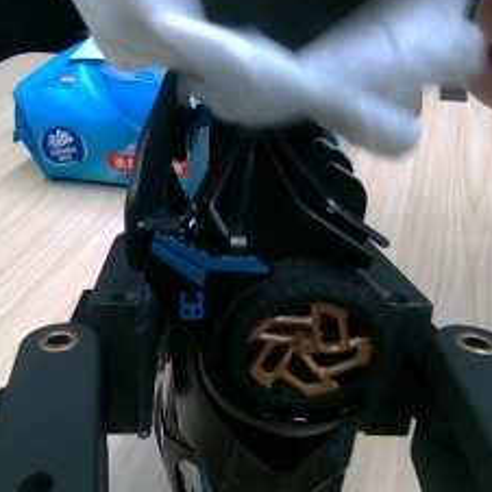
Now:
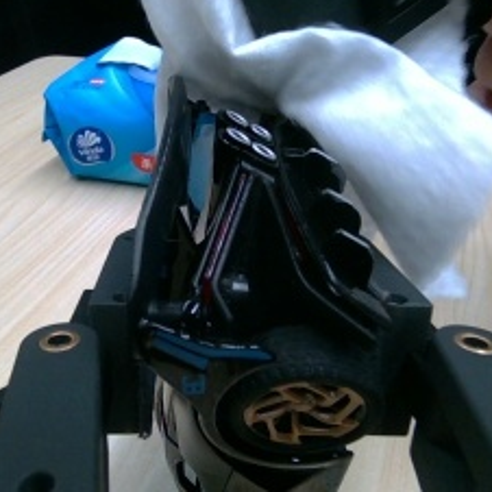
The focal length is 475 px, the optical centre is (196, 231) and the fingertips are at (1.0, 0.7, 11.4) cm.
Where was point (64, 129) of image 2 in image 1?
[34, 129]
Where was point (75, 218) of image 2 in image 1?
[48, 220]
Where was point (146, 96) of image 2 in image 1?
[117, 94]
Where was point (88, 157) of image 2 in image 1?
[60, 158]
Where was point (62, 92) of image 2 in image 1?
[31, 91]
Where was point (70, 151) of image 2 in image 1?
[42, 151]
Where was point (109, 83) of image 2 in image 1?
[80, 81]
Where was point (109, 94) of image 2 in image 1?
[80, 92]
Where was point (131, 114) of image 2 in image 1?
[103, 112]
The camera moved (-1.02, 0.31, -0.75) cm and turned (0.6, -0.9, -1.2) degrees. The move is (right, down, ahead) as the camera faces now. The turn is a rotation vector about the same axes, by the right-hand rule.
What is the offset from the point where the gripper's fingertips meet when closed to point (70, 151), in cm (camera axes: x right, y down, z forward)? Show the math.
Same point in image 1: (42, 151)
Lens distortion: small
Corrected for the turn = (42, 151) rotated by (-0.6, 0.9, 1.2) degrees = (52, 153)
Parallax in x = 52 - 70 = -18 px
Pixels from centre = 52 - 196 = -144 px
Depth = (focal length × move right - pixels from centre × move ahead) / parallax = (475 × (-1.02) - (-144) × (-0.75)) / (-18) = (-484.5 - 108) / (-18) = -592.5 / (-18) = 32.9 cm
Right of the camera = (x - centre x) × depth / focal length = (70 - 196) × 32.9 / 475 = -8.7 cm
Down from the camera = (y - centre y) × depth / focal length = (151 - 231) × 32.9 / 475 = -5.5 cm
Offset = (right, down, depth) - fingertips = (-8.7, -5.5, 32.9) - (1.0, 0.7, 11.4) = (-9.7, -6.2, 21.5) cm
Would closing now pinch that exact spot? no
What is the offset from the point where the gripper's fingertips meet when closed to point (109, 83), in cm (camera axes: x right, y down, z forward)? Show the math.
Same point in image 1: (80, 81)
Lens distortion: small
Corrected for the turn = (80, 81) rotated by (-0.6, 0.9, 1.2) degrees = (91, 85)
Parallax in x = 91 - 109 = -18 px
Pixels from centre = 91 - 196 = -105 px
Depth = (focal length × move right - pixels from centre × move ahead) / parallax = (475 × (-1.02) - (-105) × (-0.75)) / (-18) = (-484.5 - 78.75) / (-18) = -563.25 / (-18) = 31.3 cm
Right of the camera = (x - centre x) × depth / focal length = (109 - 196) × 31.3 / 475 = -5.7 cm
Down from the camera = (y - centre y) × depth / focal length = (83 - 231) × 31.3 / 475 = -9.8 cm
Offset = (right, down, depth) - fingertips = (-5.7, -9.8, 31.3) - (1.0, 0.7, 11.4) = (-6.7, -10.5, 19.9) cm
Would closing now pinch that exact spot? no
